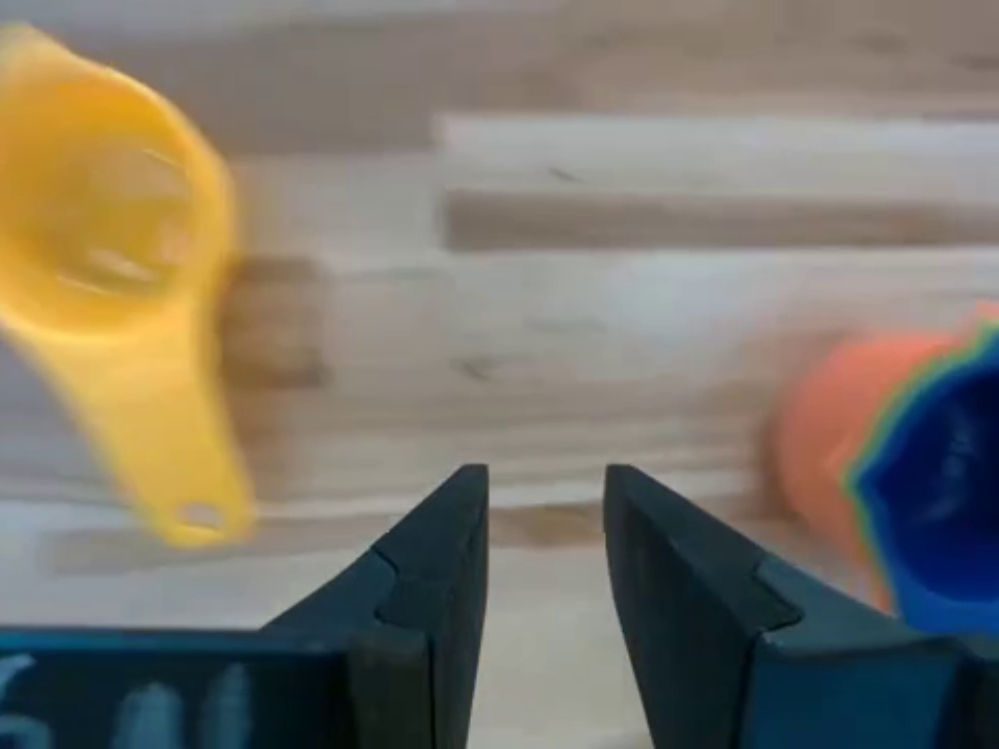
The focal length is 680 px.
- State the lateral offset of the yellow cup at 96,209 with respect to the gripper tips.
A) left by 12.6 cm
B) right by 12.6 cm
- A
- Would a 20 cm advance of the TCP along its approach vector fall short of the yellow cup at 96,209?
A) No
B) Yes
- A
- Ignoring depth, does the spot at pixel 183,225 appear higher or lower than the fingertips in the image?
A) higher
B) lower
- A
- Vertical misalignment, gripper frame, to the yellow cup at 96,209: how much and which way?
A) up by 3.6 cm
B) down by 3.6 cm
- A
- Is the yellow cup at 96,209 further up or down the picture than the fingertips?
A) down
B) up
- B
